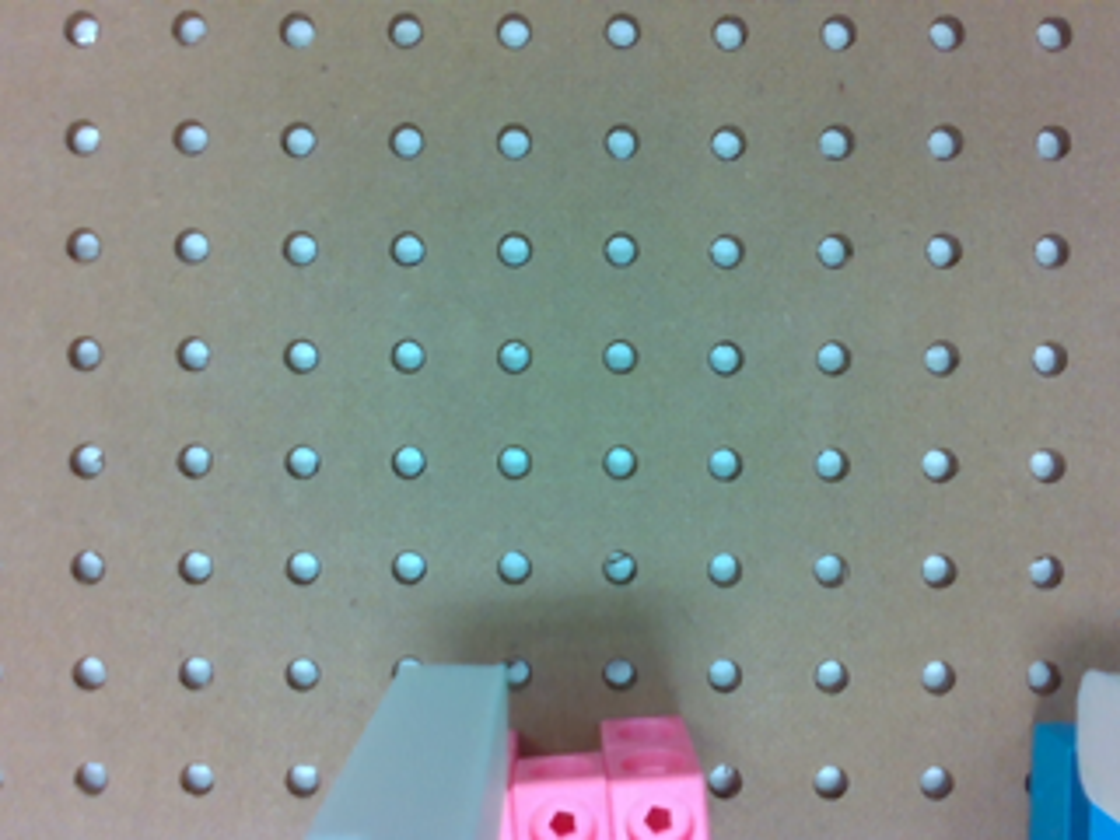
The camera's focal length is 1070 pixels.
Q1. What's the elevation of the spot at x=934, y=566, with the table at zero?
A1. About 0 mm

